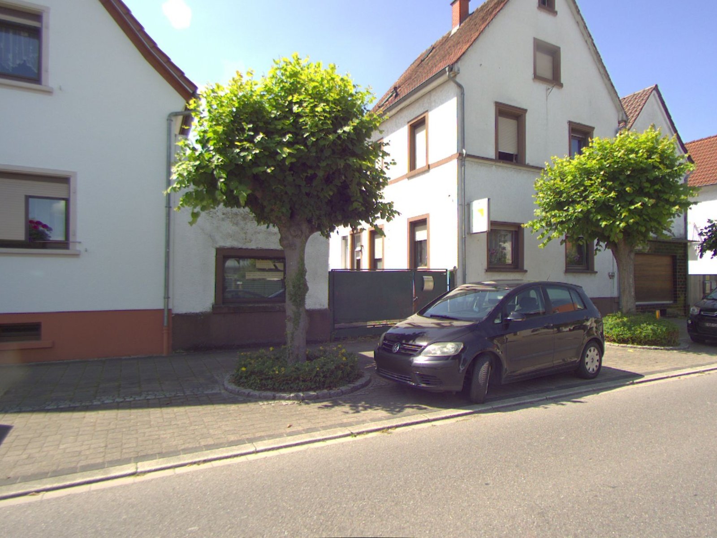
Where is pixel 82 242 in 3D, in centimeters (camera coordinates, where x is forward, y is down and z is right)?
(844, -48, -520)

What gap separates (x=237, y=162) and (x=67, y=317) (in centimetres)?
481

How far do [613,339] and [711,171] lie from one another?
16284mm

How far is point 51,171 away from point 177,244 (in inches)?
97.3

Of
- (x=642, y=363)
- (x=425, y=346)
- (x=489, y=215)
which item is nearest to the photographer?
(x=425, y=346)

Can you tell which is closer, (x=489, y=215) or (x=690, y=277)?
(x=489, y=215)

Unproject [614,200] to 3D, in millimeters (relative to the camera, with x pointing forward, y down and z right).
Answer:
(10189, -1534, 5976)

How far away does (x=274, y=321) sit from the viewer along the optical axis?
33.3 ft

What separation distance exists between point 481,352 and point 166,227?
673 centimetres

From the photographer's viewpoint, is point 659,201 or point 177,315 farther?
point 659,201

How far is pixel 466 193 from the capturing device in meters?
12.9

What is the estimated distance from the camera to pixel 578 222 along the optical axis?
10737 millimetres

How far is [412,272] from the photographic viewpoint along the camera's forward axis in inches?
478

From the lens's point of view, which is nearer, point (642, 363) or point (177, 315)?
point (642, 363)

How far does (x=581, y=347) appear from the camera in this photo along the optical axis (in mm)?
7000

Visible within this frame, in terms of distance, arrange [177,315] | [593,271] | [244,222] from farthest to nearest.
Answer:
1. [593,271]
2. [244,222]
3. [177,315]

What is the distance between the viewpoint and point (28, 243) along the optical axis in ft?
26.4

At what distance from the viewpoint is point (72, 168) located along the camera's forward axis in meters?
8.39

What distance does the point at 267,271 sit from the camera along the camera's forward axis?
10298mm

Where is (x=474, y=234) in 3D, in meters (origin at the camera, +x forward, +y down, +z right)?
(12.99, -0.99, 3.43)

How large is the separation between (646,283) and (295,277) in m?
16.5

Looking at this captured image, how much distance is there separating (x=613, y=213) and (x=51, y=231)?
39.2 feet

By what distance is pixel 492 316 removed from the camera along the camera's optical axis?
19.7 ft
